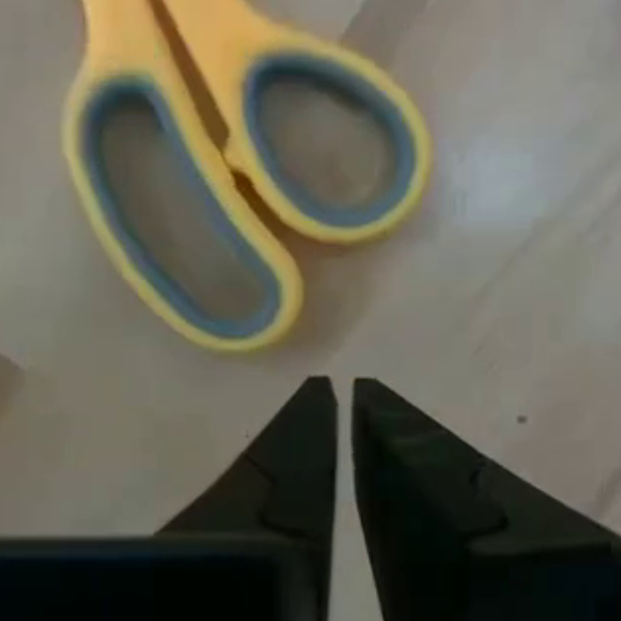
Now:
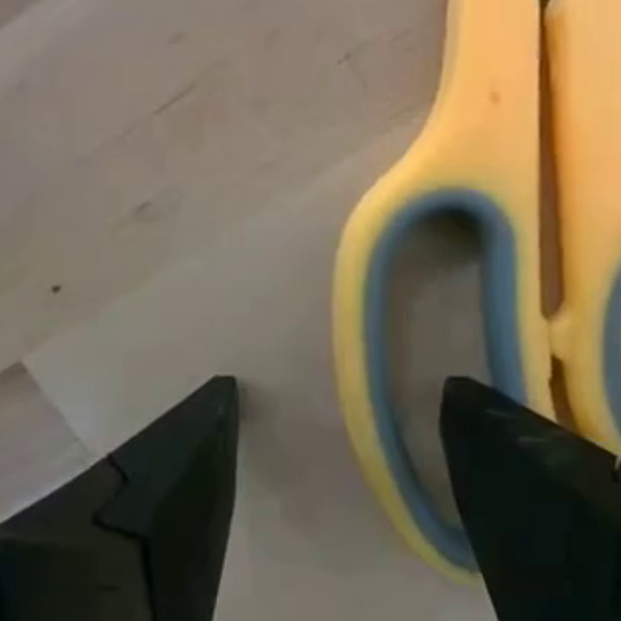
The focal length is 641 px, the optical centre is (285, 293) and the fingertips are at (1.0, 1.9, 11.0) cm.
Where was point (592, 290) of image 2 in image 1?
[232, 116]
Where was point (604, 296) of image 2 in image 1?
[241, 117]
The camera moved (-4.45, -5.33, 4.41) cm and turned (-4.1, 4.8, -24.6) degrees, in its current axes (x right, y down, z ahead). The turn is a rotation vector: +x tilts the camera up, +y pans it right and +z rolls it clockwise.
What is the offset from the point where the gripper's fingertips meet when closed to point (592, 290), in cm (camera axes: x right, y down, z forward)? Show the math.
In image 1: (232, 116)
Lens distortion: small
Without the rotation = (232, 116) rotated by (4.1, -4.8, 24.6) degrees = (268, 48)
Disparity in x = 268 - 592 = -324 px
Pixels from centre = 268 - 285 = -17 px
Depth = (focal length * move right - pixels from centre * move ahead) / disparity = (641 * (-4.45) - (-17) * 4.41) / (-324) = (-2852.45 - (-74.97)) / (-324) = -2777.48 / (-324) = 8.6 cm
Right of the camera = (x - centre x) * depth / focal length = (592 - 285) * 8.6 / 641 = 4.1 cm
Down from the camera = (y - centre y) * depth / focal length = (290 - 293) * 8.6 / 641 = 0.0 cm
From the fingertips = (right, down, depth) - fingertips = (4.1, 0.0, 8.6) - (1.0, 1.9, 11.0) = (3.1, -1.9, -2.4) cm
If I closed now, would that point be between the fingertips? no
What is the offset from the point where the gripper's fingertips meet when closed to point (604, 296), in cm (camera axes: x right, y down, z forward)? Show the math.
In image 1: (241, 117)
Lens distortion: small
Without the rotation = (241, 117) rotated by (4.1, -4.8, 24.6) degrees = (276, 53)
Disparity in x = 276 - 604 = -328 px
Pixels from centre = 276 - 285 = -9 px
Depth = (focal length * move right - pixels from centre * move ahead) / disparity = (641 * (-4.45) - (-9) * 4.41) / (-328) = (-2852.45 - (-39.69)) / (-328) = -2812.76 / (-328) = 8.6 cm
Right of the camera = (x - centre x) * depth / focal length = (604 - 285) * 8.6 / 641 = 4.3 cm
Down from the camera = (y - centre y) * depth / focal length = (296 - 293) * 8.6 / 641 = 0.0 cm
From the fingertips = (right, down, depth) - fingertips = (4.3, 0.0, 8.6) - (1.0, 1.9, 11.0) = (3.3, -1.9, -2.4) cm
If I closed now, would that point be between the fingertips? no
